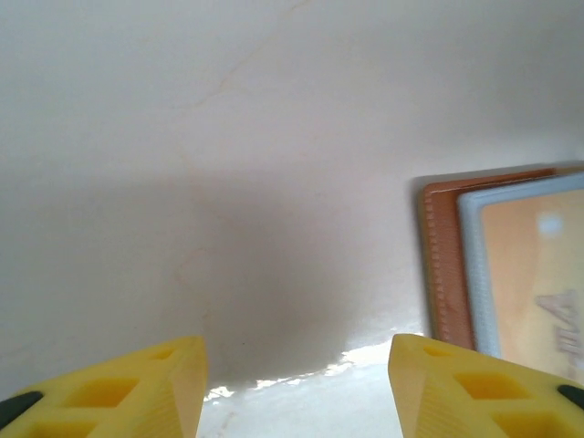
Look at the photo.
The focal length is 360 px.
How far is pixel (563, 330) from where the picture was taken (cm)? Answer: 12.9
How far is pixel (110, 109) from where the picture was taken (cm)? Answer: 12.0
How far is pixel (332, 425) from where the picture was taken (cm)? Answer: 13.0
How far is pixel (278, 23) from where the picture was taken (cm)? Answer: 12.9
How far is pixel (42, 184) from where the picture was taken (cm)? Answer: 11.7
How far is pixel (458, 33) from where the picture was taken (cm)? Answer: 13.9
How far is pixel (203, 224) to pixel (42, 184) (cm)? Answer: 5.4
Where along the depth axis is pixel (203, 224), counting from the camera (cm)? Answer: 12.5
